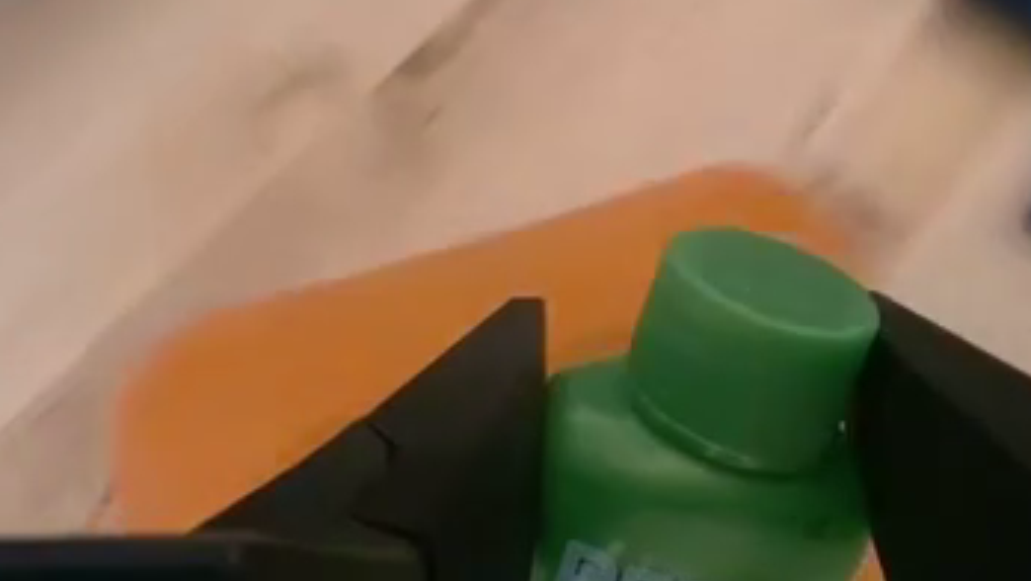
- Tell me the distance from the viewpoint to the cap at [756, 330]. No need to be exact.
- 9 centimeters
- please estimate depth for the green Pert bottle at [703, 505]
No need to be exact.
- 9 centimeters
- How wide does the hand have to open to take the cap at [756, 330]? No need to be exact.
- 2 centimeters
